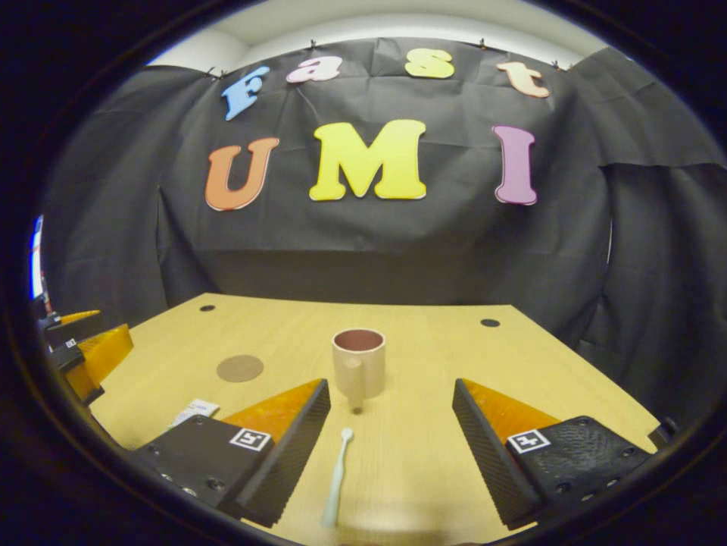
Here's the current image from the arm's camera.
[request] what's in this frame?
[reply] A fisheye view of a two-fingered gripper over a light wooden table with a mug, a toothbrush and a brown disc, in front of black cloth with colourful letters reading "Fast UMI".
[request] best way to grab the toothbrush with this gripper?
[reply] Pinch across the middle of its handle.
[request] For the log: distance between the cup at <358, 362> and the spot at <483, 283>? Roughly is fine.
[reply] Straight line: 56 cm.
